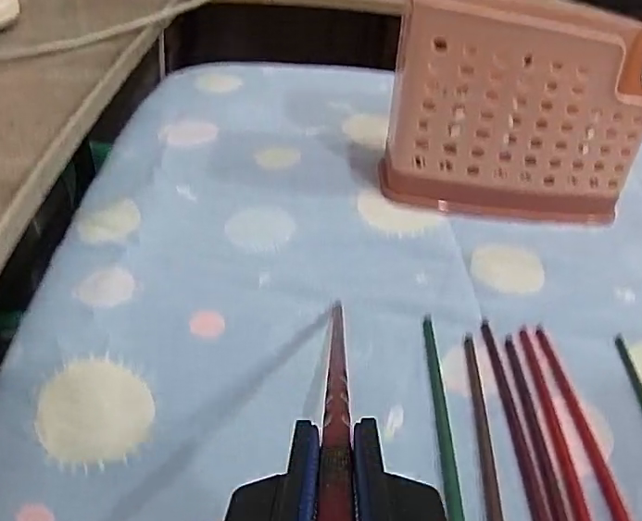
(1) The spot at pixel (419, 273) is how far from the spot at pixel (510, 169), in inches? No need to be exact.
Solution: about 4 in
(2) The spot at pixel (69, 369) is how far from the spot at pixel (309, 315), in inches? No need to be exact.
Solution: about 5 in
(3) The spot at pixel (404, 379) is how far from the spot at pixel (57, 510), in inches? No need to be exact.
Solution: about 7 in
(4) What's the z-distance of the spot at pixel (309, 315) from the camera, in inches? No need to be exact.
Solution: about 12 in
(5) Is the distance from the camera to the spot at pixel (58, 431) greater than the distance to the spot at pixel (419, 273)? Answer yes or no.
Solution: no
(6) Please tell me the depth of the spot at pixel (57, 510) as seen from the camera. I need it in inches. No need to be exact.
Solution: about 9 in
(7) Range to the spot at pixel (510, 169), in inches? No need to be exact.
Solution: about 15 in
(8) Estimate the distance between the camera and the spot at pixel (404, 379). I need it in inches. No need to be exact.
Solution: about 11 in
